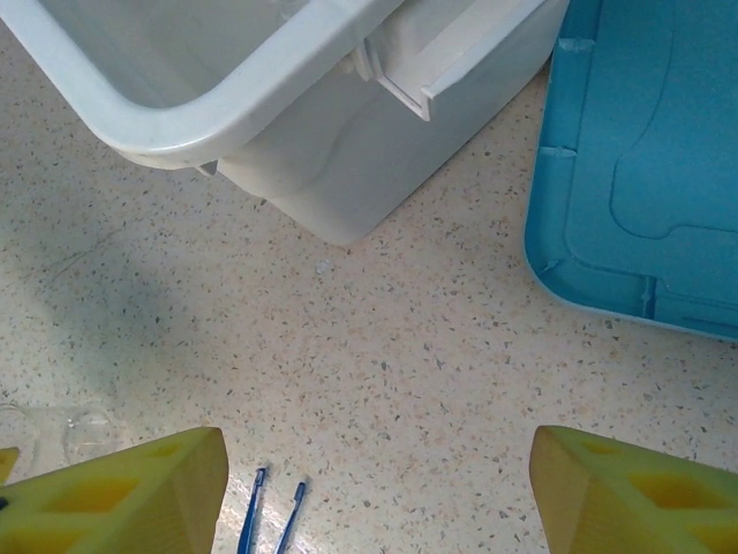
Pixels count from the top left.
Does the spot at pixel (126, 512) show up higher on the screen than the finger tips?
No.

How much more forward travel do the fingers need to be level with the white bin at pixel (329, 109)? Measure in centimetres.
8.7 cm.

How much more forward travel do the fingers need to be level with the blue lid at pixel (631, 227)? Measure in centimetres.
16.4 cm.

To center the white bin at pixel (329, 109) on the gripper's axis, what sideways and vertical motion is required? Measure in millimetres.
Left by 15 mm, up by 58 mm.

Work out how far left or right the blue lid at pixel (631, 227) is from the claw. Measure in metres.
Right by 0.139 m.

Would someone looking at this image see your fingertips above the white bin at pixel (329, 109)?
No.

